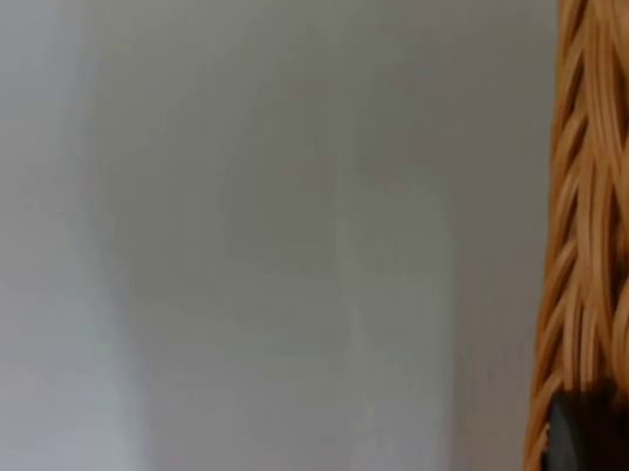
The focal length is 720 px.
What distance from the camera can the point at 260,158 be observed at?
6.47 inches

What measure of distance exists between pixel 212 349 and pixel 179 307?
0.013 meters

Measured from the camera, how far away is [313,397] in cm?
17.6

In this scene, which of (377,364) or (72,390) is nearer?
(72,390)

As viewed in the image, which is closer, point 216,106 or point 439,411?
point 216,106

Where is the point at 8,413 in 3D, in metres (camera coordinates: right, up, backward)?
(-0.061, -0.035, -0.147)

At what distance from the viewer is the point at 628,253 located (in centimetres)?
11.0

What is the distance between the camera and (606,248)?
113 mm

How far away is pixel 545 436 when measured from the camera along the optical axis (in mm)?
106

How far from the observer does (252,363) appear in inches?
6.64

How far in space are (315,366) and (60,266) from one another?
2.50 inches

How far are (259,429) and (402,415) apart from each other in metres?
0.037

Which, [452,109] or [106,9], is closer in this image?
[106,9]

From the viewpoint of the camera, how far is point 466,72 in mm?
169

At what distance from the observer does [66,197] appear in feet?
0.485

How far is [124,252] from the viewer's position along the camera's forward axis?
0.506ft

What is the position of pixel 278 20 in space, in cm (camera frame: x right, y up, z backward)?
(-0.8, 4.8, -16.3)

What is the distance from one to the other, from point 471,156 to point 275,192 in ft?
0.156

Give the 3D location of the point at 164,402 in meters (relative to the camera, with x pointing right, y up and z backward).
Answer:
(-0.033, -0.037, -0.161)

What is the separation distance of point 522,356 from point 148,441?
0.092 meters

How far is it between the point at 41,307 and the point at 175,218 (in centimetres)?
3.2
